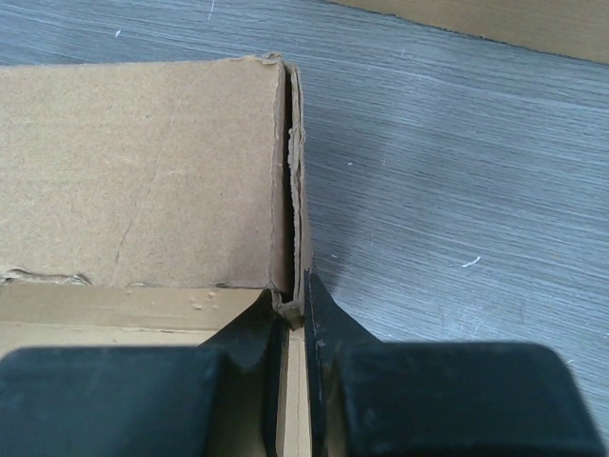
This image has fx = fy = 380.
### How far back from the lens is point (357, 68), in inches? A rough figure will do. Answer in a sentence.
The camera is separated from point (357, 68) by 10in.

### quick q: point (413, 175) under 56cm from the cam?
Yes.

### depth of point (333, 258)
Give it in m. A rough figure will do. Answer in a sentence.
The range from the camera to point (333, 258) is 0.26m.

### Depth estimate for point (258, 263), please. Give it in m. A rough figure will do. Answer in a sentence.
From the viewpoint of this photo, point (258, 263) is 0.08m away.

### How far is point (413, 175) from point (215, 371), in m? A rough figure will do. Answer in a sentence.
The real-world distance between point (413, 175) and point (215, 371) is approximately 0.23m.

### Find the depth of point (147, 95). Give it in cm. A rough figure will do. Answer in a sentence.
In camera coordinates, point (147, 95) has a depth of 9cm.

